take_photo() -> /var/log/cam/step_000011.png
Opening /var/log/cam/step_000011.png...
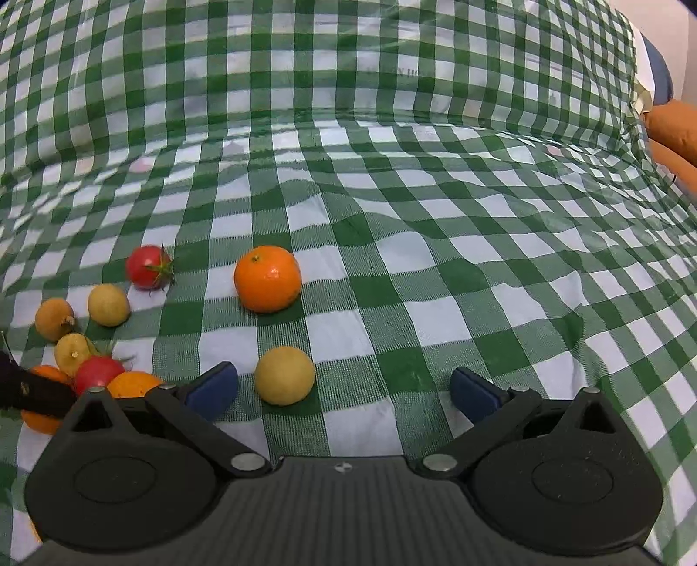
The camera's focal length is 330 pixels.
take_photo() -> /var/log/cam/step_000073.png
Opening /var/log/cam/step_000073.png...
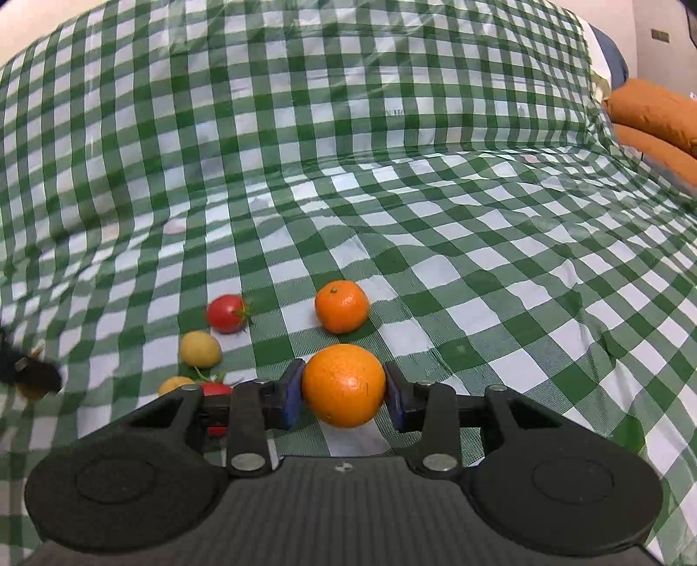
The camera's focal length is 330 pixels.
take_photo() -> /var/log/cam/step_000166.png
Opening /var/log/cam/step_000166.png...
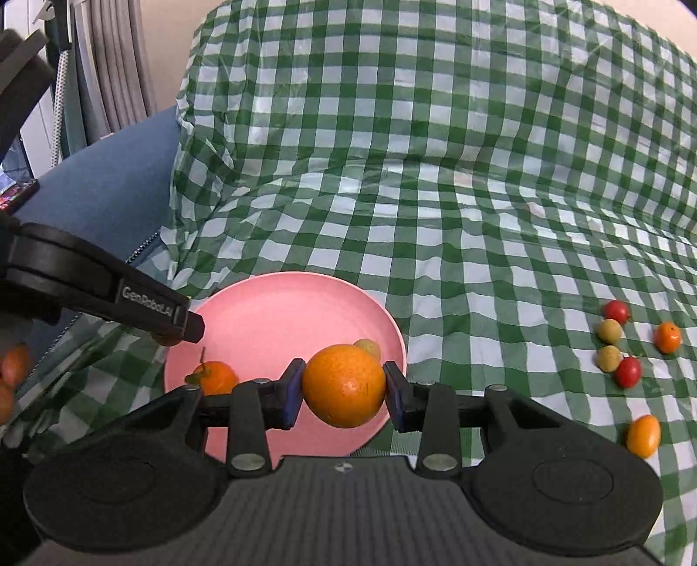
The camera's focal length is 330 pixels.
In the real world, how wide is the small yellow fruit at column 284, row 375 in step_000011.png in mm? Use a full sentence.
The estimated width of the small yellow fruit at column 284, row 375 in step_000011.png is 27mm.
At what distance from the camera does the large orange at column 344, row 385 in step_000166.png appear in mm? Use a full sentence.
Along the camera's viewing axis, the large orange at column 344, row 385 in step_000166.png is 118mm out.
